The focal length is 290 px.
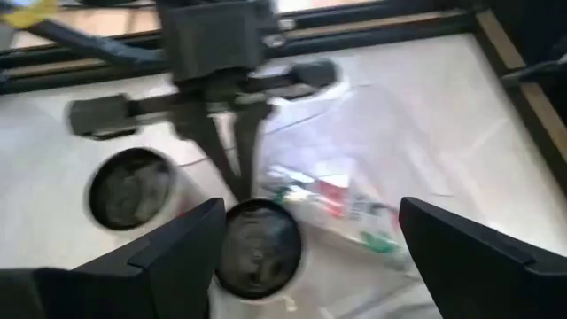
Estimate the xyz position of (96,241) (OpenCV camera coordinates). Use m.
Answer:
(-0.221, 0.094, 0.329)

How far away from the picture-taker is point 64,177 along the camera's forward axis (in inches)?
14.42

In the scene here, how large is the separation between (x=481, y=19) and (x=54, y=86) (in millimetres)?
650

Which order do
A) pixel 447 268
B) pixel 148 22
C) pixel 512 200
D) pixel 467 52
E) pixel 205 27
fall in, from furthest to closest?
pixel 148 22, pixel 467 52, pixel 512 200, pixel 205 27, pixel 447 268

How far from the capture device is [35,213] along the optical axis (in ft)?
1.138

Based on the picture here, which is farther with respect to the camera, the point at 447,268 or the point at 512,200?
the point at 512,200

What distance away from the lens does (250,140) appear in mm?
216

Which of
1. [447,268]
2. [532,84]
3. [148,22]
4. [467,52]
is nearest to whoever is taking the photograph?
[447,268]

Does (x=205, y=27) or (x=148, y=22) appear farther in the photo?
(x=148, y=22)

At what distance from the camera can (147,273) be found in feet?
0.191

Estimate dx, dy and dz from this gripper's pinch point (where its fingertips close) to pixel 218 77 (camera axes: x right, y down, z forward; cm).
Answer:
(-5.8, -7.5, 8.8)

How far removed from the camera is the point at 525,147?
34.7 cm

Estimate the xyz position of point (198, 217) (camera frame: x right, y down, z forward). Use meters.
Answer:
(-0.026, 0.017, 0.086)

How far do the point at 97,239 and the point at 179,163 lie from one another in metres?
0.126

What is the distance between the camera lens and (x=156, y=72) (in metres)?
0.429

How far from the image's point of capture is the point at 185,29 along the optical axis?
0.502 ft

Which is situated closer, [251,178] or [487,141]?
[251,178]

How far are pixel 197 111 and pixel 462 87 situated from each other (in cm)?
36.5

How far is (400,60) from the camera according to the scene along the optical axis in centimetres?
41.7

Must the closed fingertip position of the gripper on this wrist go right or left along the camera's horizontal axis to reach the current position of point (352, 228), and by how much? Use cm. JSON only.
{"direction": "right", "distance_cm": 5.2}

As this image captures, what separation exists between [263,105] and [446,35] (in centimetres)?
36.8

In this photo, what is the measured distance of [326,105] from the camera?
392 mm

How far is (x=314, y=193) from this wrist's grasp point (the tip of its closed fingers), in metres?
0.178

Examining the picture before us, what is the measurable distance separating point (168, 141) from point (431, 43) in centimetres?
40.7

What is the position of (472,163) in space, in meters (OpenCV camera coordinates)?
(0.224, 0.004, 0.343)

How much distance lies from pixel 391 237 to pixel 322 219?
0.067 meters

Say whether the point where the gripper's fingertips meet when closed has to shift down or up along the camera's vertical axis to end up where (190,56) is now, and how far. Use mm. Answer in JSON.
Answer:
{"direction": "up", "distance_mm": 76}
